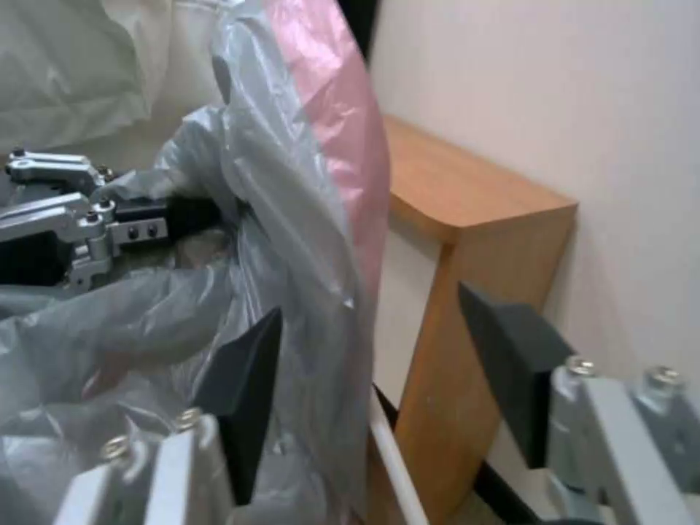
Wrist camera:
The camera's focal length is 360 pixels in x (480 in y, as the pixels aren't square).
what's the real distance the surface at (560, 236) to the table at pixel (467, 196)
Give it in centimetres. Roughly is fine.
around 20 centimetres
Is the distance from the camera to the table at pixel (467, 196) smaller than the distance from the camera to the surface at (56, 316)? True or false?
false
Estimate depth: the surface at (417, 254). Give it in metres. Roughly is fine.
around 0.33 metres
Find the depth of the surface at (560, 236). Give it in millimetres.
around 490 millimetres
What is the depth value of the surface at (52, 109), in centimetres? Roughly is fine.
around 41 centimetres
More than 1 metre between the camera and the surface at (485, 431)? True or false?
false
